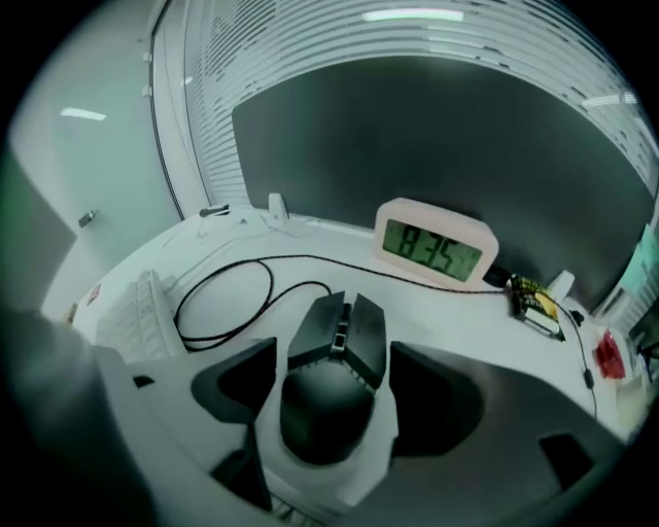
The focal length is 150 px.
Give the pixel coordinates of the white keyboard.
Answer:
[133, 313]

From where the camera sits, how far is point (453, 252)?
0.136 metres

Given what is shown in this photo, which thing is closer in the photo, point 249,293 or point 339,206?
point 249,293

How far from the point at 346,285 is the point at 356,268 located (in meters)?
0.032

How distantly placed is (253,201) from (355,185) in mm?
259

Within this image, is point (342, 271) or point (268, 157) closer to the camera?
point (342, 271)

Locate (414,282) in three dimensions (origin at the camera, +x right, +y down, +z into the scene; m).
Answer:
(0.098, 0.023, 0.168)

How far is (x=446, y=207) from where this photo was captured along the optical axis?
0.537ft

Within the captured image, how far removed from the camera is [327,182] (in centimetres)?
22.8

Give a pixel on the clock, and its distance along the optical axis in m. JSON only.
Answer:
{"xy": [435, 248], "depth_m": 0.148}

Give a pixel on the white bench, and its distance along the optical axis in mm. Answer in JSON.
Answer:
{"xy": [256, 242], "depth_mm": 252}

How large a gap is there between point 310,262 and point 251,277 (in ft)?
0.258

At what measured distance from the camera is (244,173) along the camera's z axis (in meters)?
0.300

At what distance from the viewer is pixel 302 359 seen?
89 mm

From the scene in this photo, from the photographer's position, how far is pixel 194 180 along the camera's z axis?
0.459 m

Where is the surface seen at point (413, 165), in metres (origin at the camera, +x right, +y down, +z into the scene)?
(0.100, -0.119, 0.156)

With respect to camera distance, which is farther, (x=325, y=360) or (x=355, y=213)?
(x=355, y=213)

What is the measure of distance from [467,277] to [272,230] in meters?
0.308

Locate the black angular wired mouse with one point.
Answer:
(339, 346)

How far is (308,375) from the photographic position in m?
0.082

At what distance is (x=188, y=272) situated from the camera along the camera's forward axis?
0.193 meters
